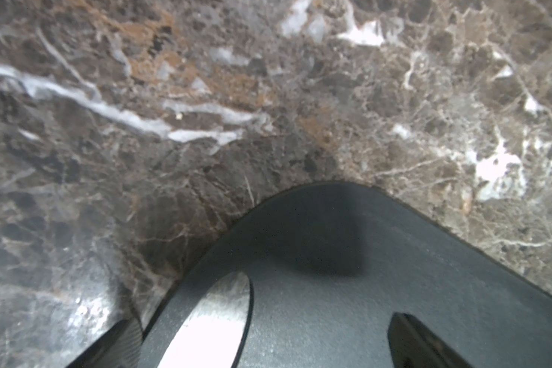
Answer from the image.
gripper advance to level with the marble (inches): 1.1
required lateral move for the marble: left
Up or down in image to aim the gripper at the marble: up
